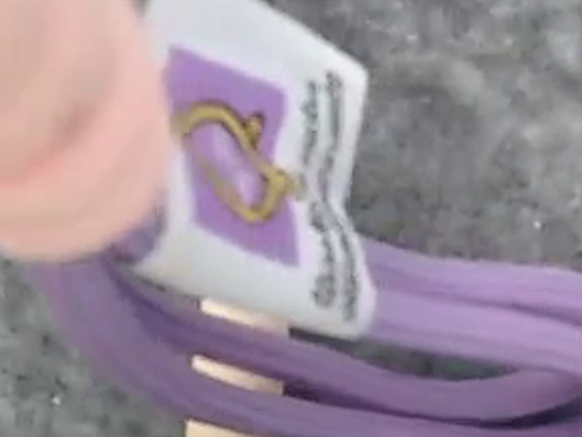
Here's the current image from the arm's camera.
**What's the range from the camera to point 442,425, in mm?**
125 mm.

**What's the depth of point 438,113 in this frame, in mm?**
123 mm.

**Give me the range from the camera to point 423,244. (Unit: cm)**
12.3 cm.

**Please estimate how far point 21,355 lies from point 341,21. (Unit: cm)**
6.4 cm.

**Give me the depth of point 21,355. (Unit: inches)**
5.0 in.

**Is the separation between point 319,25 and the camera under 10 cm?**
No.

